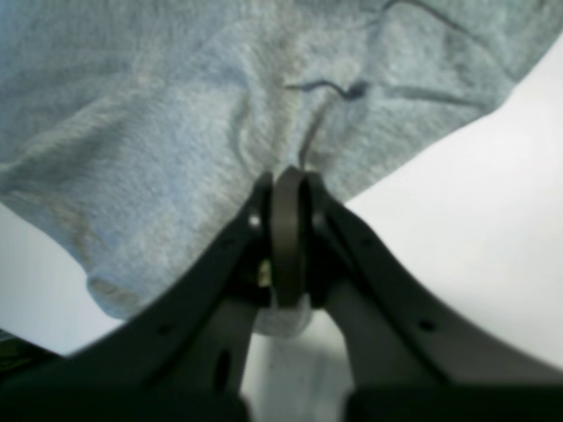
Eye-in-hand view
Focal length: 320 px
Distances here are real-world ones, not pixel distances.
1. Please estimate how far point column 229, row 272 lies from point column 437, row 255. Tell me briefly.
Around 7.2 centimetres, point to point.
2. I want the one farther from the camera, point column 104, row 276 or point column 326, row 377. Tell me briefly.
Point column 104, row 276, I'd say.
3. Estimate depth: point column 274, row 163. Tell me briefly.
Depth: 13.5 centimetres.
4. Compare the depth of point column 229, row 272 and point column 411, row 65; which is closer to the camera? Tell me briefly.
It looks like point column 229, row 272 is nearer.
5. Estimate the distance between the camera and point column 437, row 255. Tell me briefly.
Somewhere near 10.6 centimetres.
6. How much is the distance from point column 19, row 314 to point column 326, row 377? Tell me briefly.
21.6 centimetres
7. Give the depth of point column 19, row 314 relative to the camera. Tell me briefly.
It's about 22.2 centimetres away.
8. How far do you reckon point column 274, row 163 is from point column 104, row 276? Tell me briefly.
Roughly 9.5 centimetres in a straight line.
